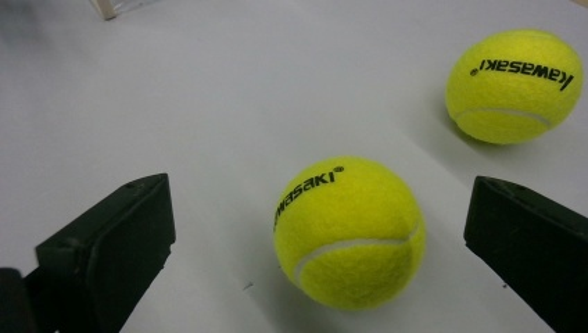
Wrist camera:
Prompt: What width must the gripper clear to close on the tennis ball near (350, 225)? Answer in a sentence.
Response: It's about 2.4 in across.

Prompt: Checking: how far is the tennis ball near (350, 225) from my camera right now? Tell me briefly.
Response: Estimated at 4.2 in.

